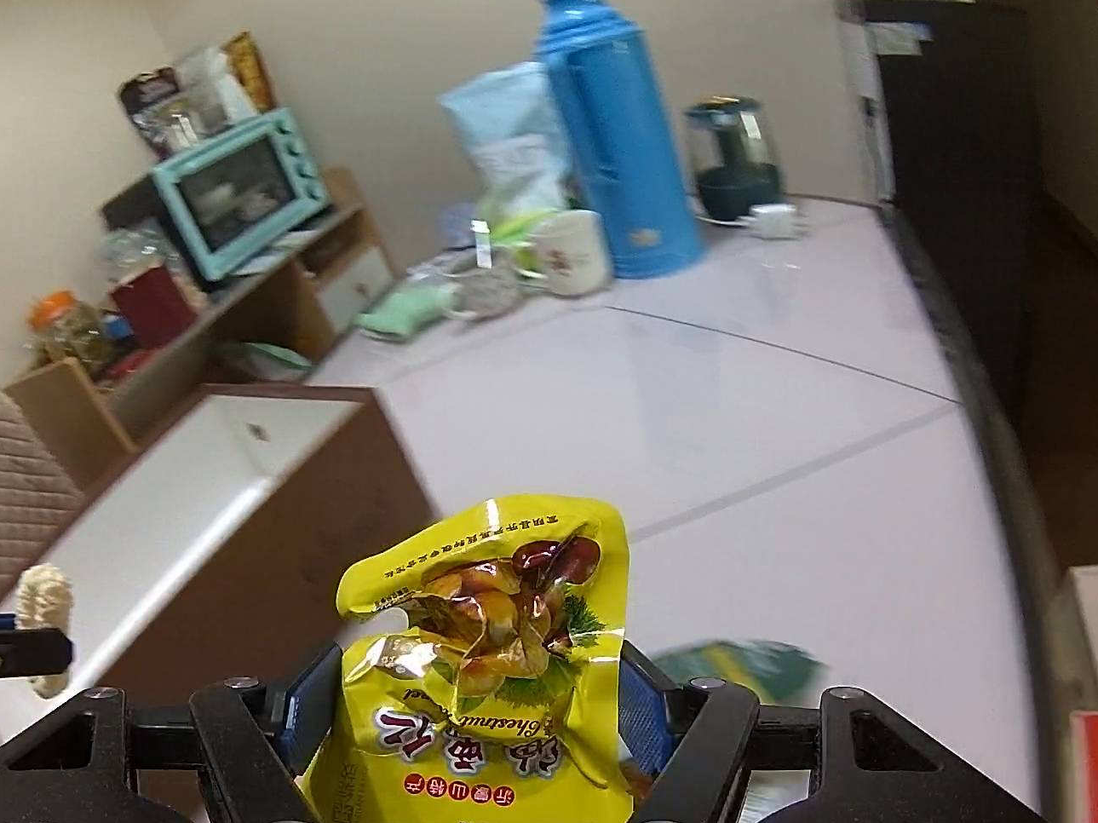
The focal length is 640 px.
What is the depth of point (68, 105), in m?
1.078
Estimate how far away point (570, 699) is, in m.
0.112
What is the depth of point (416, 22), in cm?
110.4
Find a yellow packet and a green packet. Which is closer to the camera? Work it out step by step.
Yellow packet: pixel (482, 716), depth ≈ 11.0 cm
Green packet: pixel (775, 670), depth ≈ 25.2 cm
Compare the depths: 11.0 < 25.2
Closer to the camera: yellow packet
